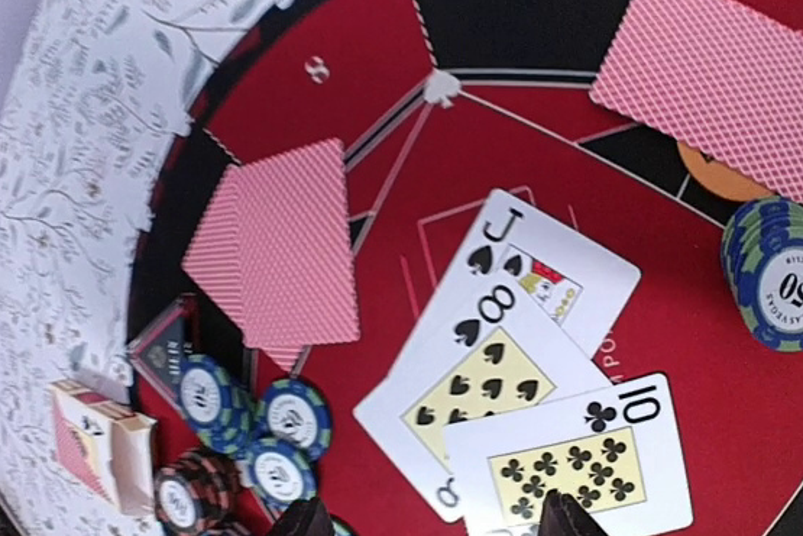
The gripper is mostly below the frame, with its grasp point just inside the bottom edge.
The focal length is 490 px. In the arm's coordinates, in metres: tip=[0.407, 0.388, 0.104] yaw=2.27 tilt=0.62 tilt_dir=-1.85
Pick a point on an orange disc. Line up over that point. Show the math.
Orange disc: at (727, 183)
Going straight down, the gripper lands at: (519, 420)
Offset right in the picture ≈ 0.079 m
Offset up in the picture ≈ 0.084 m
Picture right, in the arm's axes = (cos(yaw), sin(yaw)) = (cos(2.27), sin(2.27)) = (-0.644, 0.765)
Picture up, in the arm's axes = (-sin(yaw), cos(yaw)) = (-0.765, -0.644)
Move = offset right * picture right + offset up * picture up = 0.079 * (-0.644, 0.765) + 0.084 * (-0.765, -0.644) = (-0.115, 0.006) m
New position = tip + move = (0.407, 0.388) + (-0.115, 0.006) = (0.292, 0.394) m
Distance to move = sqrt((-0.115)^2 + 0.006^2) = 0.115 m
Lined up already (within 0.02 m)? 0.115 >= 0.02, so no
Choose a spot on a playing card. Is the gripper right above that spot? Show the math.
Playing card: at (604, 448)
Going straight down, the gripper lands at: (519, 420)
Offset right in the picture ≈ 0.032 m
Offset up in the picture ≈ -0.010 m
Picture right, in the arm's axes = (cos(yaw), sin(yaw)) = (cos(2.27), sin(2.27)) = (-0.644, 0.765)
Picture up, in the arm's axes = (-sin(yaw), cos(yaw)) = (-0.765, -0.644)
Move = offset right * picture right + offset up * picture up = 0.032 * (-0.644, 0.765) + (-0.010) * (-0.765, -0.644) = (-0.013, 0.031) m
New position = tip + move = (0.407, 0.388) + (-0.013, 0.031) = (0.394, 0.419) m
Distance to move = sqrt((-0.013)^2 + 0.031^2) = 0.034 m
Lined up (within 0.02 m)? 0.034 >= 0.02, so no
